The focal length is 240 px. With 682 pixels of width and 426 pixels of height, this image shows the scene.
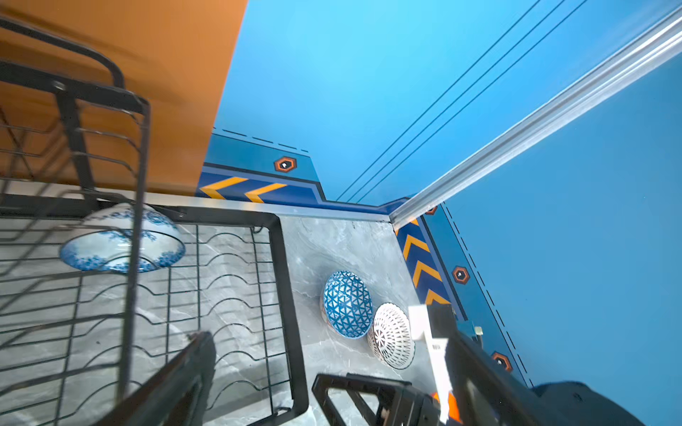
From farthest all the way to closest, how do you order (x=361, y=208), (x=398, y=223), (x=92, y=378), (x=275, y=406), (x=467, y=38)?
(x=398, y=223) > (x=361, y=208) > (x=275, y=406) > (x=467, y=38) > (x=92, y=378)

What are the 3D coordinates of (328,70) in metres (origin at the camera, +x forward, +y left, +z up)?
(0.318, 0.005, 0.173)

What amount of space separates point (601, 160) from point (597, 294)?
237 millimetres

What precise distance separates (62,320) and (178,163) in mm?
230

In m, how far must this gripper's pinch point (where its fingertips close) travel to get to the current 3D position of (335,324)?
0.405

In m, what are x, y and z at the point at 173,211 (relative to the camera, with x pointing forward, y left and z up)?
(0.350, 0.233, -0.003)

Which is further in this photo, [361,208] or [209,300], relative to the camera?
[361,208]

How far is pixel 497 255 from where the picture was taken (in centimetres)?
58.1

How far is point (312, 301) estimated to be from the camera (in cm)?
47.6

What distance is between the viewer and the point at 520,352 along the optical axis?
0.529 m

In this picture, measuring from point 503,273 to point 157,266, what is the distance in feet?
2.293

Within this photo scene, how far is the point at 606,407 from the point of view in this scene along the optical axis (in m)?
0.152

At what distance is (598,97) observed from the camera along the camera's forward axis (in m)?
0.457

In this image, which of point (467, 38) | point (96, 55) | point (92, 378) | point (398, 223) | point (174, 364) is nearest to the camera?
point (174, 364)

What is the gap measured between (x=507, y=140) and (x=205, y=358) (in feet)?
2.226

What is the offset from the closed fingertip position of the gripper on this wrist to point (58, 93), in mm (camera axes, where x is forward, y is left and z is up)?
(89, 210, 134)

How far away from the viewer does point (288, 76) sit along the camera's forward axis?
310 mm

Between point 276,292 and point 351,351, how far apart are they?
0.616ft

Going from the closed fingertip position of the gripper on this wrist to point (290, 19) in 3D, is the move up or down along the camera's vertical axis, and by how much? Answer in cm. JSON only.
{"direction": "up", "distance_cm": 24.2}

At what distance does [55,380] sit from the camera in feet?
0.852

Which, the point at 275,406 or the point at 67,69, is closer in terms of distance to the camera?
the point at 67,69

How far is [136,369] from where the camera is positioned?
0.298m

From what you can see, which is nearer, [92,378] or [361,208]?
[92,378]

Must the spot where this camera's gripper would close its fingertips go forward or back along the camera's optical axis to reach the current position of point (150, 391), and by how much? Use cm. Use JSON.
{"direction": "back", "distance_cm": 3.2}

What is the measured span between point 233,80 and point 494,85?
430mm

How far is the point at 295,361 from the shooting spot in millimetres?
357

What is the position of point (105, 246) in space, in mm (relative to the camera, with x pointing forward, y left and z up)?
(314, 298, -46)
